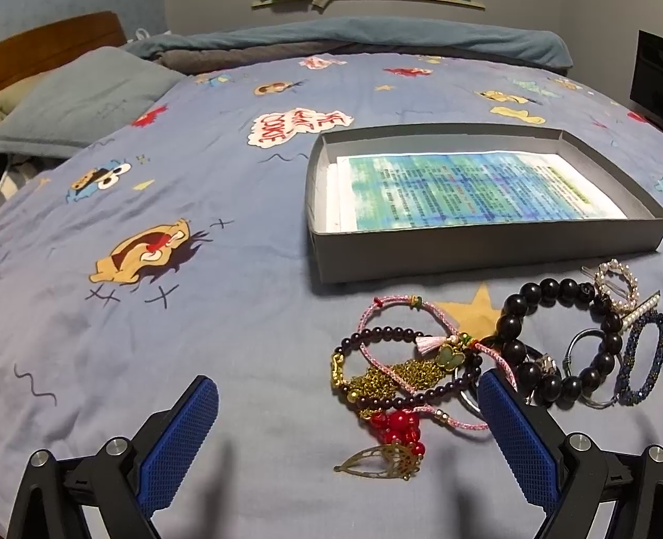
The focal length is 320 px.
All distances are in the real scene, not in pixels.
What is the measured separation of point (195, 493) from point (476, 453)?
0.448 ft

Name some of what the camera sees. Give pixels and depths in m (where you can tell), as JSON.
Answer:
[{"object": "pink cord bracelet", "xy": [401, 353]}, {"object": "wooden headboard", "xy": [18, 45]}, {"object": "black bead bracelet", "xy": [558, 344]}, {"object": "grey box", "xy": [484, 249], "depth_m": 0.175}, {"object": "blue cartoon-print cover", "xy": [191, 307], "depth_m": 0.189}, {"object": "pearl ring clip", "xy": [617, 281]}]

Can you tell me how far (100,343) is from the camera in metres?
0.173

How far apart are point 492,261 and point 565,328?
64mm

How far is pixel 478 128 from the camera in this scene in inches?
11.98

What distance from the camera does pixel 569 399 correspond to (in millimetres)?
127

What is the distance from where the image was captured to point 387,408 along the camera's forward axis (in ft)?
0.460

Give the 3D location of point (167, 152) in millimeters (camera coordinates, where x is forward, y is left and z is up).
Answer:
(415, 244, 176)

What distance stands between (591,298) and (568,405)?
0.233 feet

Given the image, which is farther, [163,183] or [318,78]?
[318,78]

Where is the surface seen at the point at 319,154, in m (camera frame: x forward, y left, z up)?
(0.296, 0.013, 0.111)

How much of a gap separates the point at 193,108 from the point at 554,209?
676mm

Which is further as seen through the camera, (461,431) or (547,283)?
(547,283)

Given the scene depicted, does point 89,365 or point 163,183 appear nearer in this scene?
point 89,365

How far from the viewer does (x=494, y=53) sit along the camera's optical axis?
3.010 feet

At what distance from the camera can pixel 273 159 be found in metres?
0.346

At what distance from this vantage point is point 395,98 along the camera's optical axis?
20.10 inches

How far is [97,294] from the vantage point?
0.667 ft
